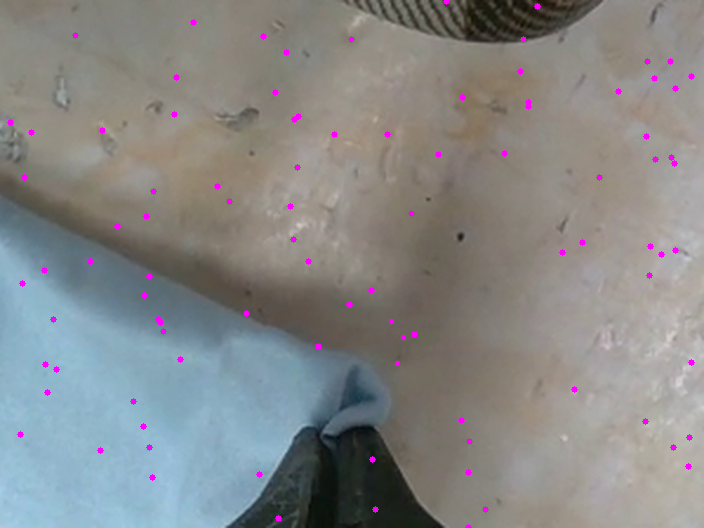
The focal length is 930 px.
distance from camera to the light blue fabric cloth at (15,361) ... 168 millimetres
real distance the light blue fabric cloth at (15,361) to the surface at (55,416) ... 12 millimetres
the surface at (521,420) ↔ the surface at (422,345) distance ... 22 millimetres
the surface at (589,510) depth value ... 160 millimetres
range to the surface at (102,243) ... 164 millimetres
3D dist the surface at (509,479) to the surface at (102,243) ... 83 millimetres
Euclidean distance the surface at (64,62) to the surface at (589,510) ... 119 millimetres
